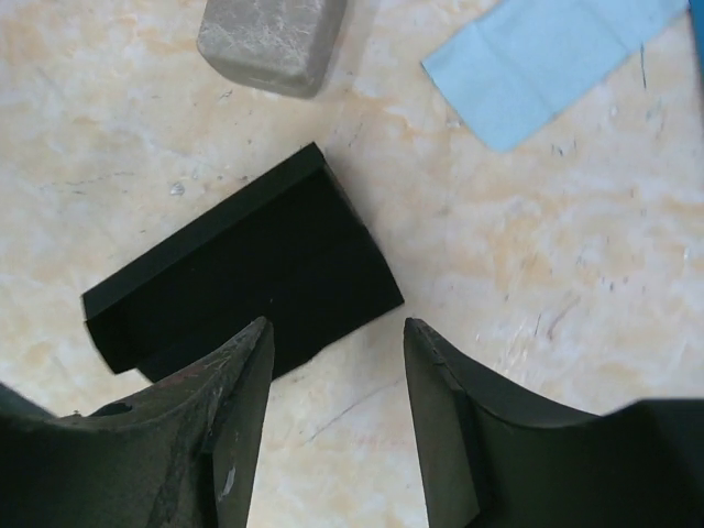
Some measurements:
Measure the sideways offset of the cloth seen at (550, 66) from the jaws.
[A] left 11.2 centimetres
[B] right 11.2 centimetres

B

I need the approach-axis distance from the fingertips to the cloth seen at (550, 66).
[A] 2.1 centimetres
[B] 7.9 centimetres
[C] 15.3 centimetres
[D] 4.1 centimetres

C

